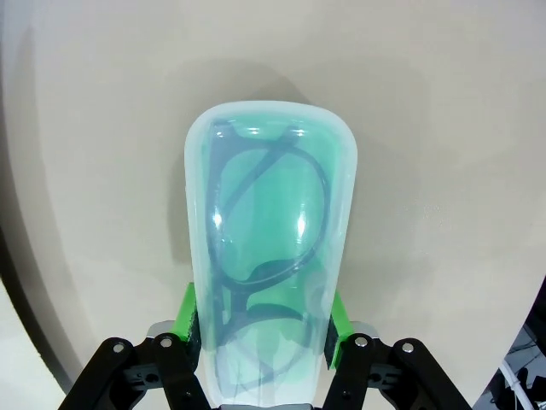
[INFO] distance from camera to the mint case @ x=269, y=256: 4.5 in
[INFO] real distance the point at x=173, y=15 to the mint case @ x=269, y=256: 4.1 in
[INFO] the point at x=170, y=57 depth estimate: 4.3 in
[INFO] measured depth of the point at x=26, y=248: 6.0 in
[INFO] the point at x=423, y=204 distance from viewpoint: 5.3 in
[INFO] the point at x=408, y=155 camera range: 4.9 in
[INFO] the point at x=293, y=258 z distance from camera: 4.5 in
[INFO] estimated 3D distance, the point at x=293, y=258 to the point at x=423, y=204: 2.7 in
